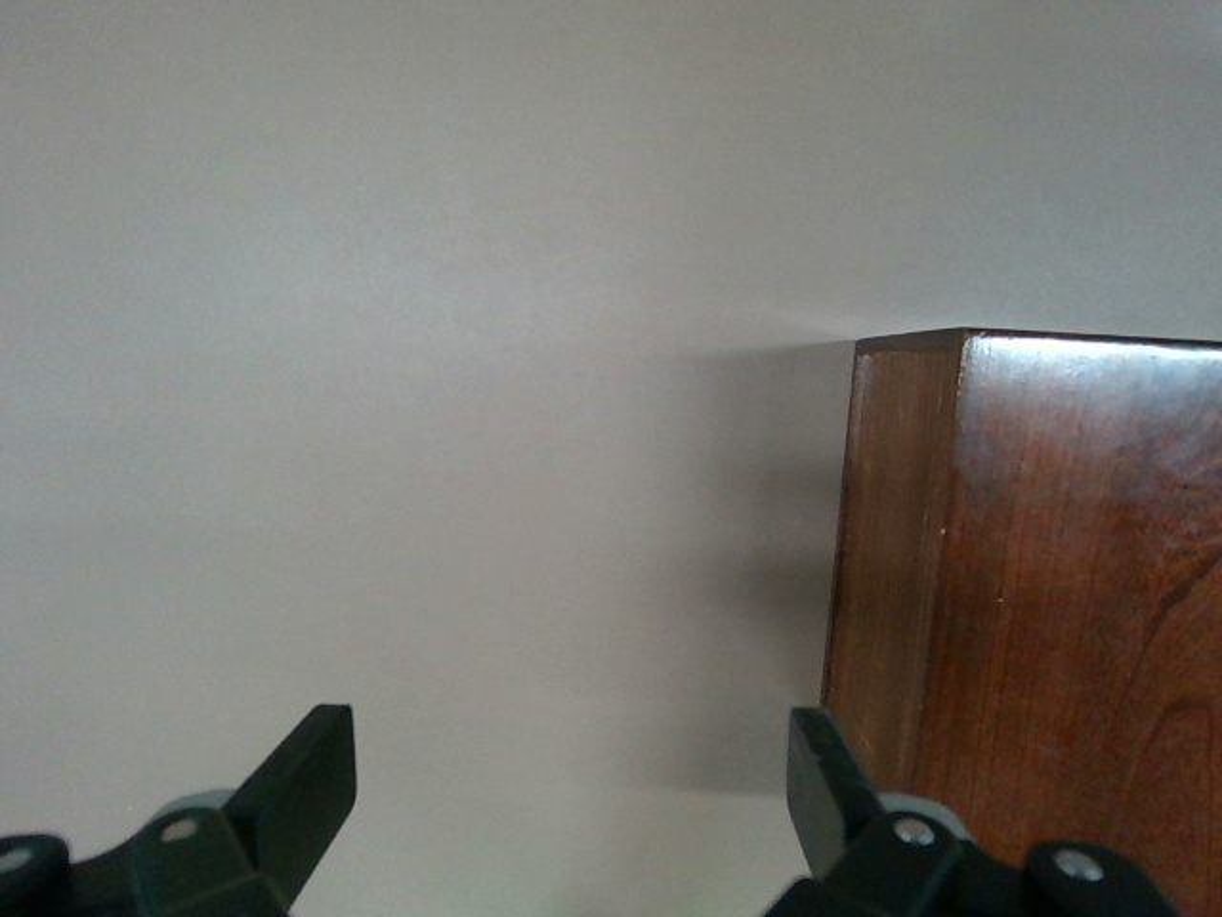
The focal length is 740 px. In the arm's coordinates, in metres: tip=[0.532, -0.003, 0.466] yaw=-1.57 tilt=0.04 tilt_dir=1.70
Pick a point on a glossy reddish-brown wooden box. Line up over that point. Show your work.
Glossy reddish-brown wooden box: at (1024, 669)
Spot straight below the gripper: (628, 488)
Gap right in the picture ≈ 0.231 m
Gap up in the picture ≈ -0.082 m
Picture right, in the arm's axes = (cos(yaw), sin(yaw)) = (cos(-1.57), sin(-1.57)) = (0.001, -1.000)
Picture up, in the arm's axes = (-sin(yaw), cos(yaw)) = (1.000, 0.001)
Move = gap right * picture right + gap up * picture up = 0.231 * (0.001, -1.000) + (-0.082) * (1.000, 0.001) = (-0.082, -0.231) m
Target = tip + move = (0.532, -0.003) + (-0.082, -0.231) = (0.450, -0.234) m
Distance to move = sqrt((-0.082)^2 + (-0.231)^2) = 0.245 m
Lined up before the move (within 0.02 m)? 0.245 >= 0.02, so no
